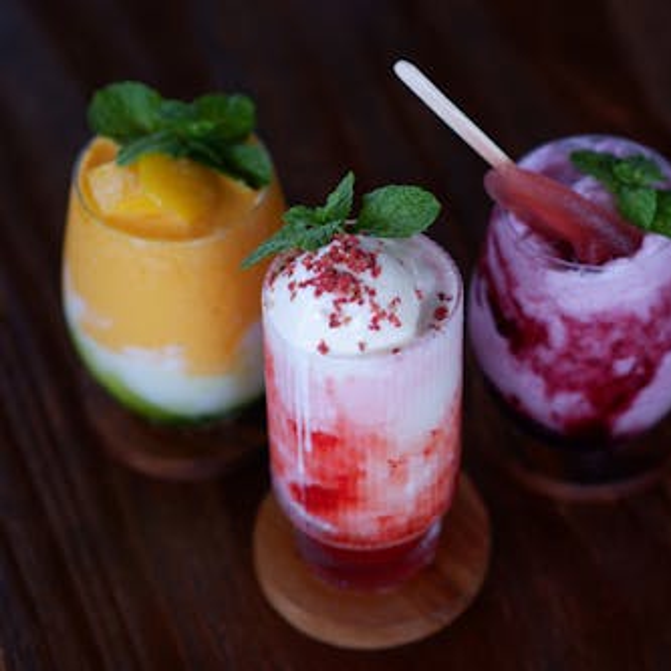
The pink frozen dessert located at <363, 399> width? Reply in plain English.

The width across the pink frozen dessert located at <363, 399> works out to 71mm.

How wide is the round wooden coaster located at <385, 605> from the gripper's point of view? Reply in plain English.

The real-world width of the round wooden coaster located at <385, 605> is close to 89mm.

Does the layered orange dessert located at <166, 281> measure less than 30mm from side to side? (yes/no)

no

